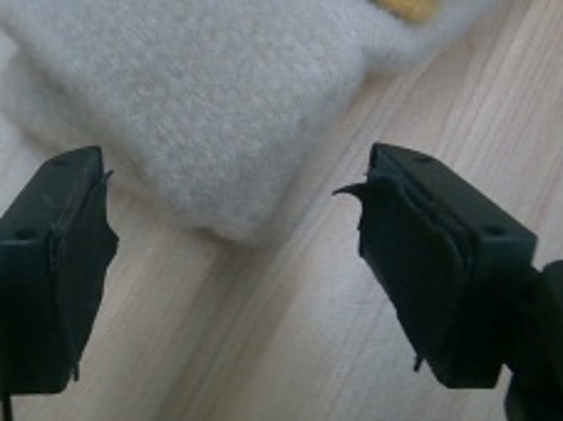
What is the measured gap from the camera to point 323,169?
142mm

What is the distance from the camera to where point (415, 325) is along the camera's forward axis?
93mm

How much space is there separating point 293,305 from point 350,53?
61 millimetres

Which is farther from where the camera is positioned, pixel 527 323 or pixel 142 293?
pixel 142 293

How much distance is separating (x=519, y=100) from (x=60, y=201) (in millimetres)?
127

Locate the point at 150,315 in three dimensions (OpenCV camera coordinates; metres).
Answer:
(-0.032, 0.025, 0.127)

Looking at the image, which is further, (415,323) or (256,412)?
(256,412)

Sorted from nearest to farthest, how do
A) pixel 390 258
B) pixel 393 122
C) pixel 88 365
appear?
1. pixel 390 258
2. pixel 88 365
3. pixel 393 122

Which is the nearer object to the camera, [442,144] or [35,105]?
[35,105]

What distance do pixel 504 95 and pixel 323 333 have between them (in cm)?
8.2

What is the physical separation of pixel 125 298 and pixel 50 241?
57mm

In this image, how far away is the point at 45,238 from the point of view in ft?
0.233

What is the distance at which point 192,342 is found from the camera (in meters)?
0.128

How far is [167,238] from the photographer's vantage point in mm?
131

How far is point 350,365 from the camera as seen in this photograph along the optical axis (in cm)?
13.5

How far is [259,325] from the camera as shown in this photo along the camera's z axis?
5.20 inches

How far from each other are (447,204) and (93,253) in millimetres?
58

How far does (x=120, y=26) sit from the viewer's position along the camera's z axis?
115mm

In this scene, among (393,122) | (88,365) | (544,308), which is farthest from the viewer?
(393,122)

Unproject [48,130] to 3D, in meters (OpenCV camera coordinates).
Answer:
(-0.057, -0.020, 0.124)

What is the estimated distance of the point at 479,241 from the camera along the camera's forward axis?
0.077m

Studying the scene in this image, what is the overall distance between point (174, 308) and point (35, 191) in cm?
5.4

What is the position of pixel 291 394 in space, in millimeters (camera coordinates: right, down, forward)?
(2, 44, 131)
